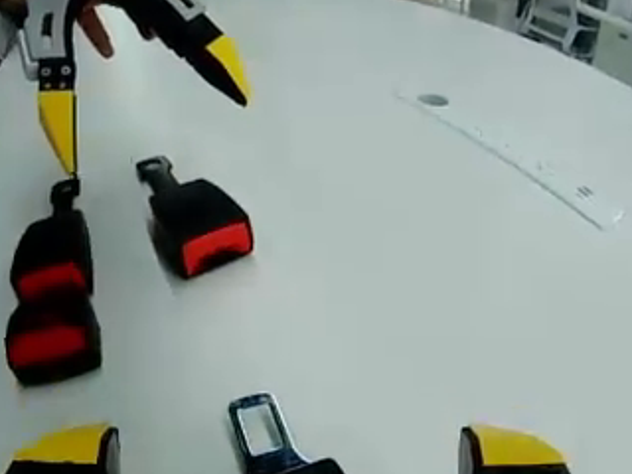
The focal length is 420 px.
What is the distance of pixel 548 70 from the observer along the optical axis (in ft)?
2.309

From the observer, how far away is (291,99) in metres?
0.476

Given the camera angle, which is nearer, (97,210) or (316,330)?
(316,330)

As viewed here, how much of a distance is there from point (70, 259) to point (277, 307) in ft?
0.412

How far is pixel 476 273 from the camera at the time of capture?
0.852 feet

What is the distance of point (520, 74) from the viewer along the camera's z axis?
0.642 meters

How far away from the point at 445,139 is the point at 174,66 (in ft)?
1.440

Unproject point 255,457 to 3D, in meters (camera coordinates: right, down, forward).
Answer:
(-0.023, 0.092, 0.156)

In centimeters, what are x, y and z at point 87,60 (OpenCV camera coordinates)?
(-45.0, -36.5, 70.0)

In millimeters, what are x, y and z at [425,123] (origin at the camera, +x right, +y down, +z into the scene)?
(121, -124, 435)

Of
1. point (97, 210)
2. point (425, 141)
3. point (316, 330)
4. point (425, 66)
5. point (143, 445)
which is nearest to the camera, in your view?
point (143, 445)

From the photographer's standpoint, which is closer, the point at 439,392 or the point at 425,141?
the point at 439,392

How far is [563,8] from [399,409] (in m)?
3.181

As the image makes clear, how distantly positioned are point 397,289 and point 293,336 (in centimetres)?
7.1

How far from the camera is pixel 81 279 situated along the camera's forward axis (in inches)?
8.54

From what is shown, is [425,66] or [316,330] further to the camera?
[425,66]

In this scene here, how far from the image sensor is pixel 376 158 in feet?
1.206

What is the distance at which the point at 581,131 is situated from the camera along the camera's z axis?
1.547ft

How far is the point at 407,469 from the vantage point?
162 millimetres

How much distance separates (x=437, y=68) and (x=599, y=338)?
50.7 cm

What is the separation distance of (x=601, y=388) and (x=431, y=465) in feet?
0.388

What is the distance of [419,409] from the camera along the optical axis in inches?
7.31

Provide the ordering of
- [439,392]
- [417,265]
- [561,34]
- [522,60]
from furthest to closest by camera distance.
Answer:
[561,34]
[522,60]
[417,265]
[439,392]
